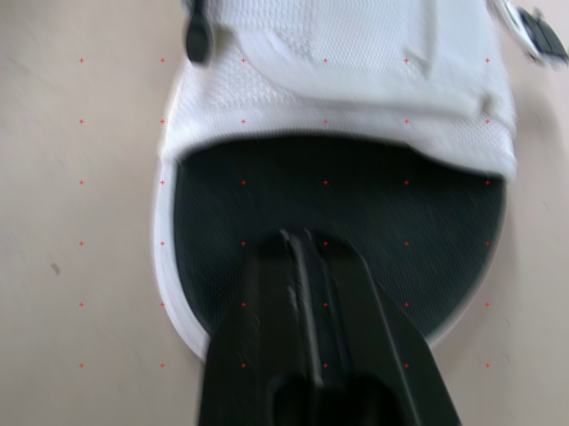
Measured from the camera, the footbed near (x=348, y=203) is 10.7 centimeters away.
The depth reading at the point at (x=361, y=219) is 10.7 centimeters.
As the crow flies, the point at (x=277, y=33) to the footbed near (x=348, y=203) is 4.4 centimeters.
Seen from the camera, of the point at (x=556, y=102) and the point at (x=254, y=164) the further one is the point at (x=556, y=102).
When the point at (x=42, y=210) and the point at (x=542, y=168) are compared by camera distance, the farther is the point at (x=542, y=168).
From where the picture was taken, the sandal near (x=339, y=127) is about 9.4 centimeters away.
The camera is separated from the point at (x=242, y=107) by 8.6 centimeters.
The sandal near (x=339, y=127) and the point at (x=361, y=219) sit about 2.6 centimeters from each other.
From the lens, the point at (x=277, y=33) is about 8.4 centimeters away.
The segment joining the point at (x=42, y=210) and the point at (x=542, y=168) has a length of 17.1 centimeters.
